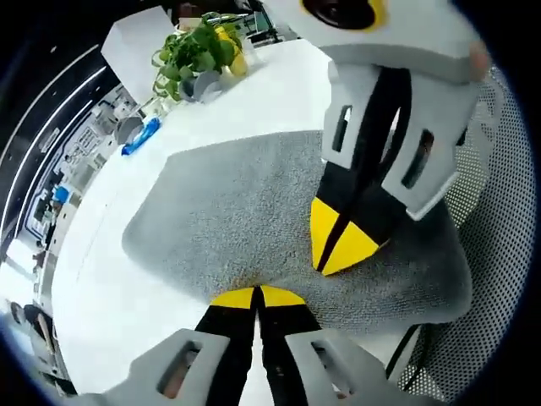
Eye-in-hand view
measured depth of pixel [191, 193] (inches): 8.1
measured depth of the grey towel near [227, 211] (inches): 6.6
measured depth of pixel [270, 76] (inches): 15.9
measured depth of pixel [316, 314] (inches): 3.8
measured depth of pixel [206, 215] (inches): 6.8
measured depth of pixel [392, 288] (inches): 3.5
